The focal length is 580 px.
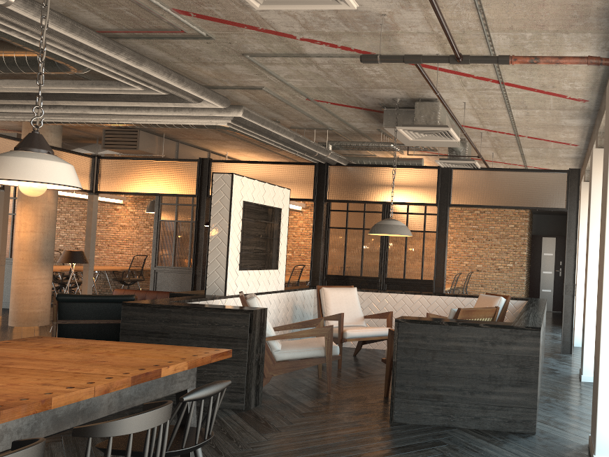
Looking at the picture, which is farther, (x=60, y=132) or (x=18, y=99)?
(x=60, y=132)

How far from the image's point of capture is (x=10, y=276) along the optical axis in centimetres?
1307

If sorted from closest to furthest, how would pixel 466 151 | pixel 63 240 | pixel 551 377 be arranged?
pixel 551 377 → pixel 466 151 → pixel 63 240

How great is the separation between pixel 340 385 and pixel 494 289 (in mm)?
7941

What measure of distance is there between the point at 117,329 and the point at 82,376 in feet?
14.6

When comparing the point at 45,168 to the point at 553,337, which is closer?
the point at 45,168

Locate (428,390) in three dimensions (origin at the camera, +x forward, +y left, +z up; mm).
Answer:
(4498, -946, -1276)

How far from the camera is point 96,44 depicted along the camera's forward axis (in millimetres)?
4780

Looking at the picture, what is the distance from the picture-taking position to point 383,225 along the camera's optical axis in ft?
21.1

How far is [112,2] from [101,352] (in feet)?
9.47

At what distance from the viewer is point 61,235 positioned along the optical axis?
1750cm

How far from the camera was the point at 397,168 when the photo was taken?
9055 mm

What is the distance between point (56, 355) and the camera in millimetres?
3185

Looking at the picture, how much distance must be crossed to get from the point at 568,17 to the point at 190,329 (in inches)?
154

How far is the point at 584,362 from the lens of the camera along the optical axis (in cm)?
594

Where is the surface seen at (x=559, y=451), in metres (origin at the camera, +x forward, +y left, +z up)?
(3.74, -1.73, -1.57)

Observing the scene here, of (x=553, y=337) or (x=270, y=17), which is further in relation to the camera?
(x=553, y=337)

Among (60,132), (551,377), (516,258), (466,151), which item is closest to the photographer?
(551,377)

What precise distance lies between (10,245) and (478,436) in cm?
1111

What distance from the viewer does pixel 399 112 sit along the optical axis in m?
7.00

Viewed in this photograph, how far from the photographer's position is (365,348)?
27.1ft

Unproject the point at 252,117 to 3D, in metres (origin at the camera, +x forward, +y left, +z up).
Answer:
(6.72, 0.51, 1.17)

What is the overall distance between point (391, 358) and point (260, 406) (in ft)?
3.91
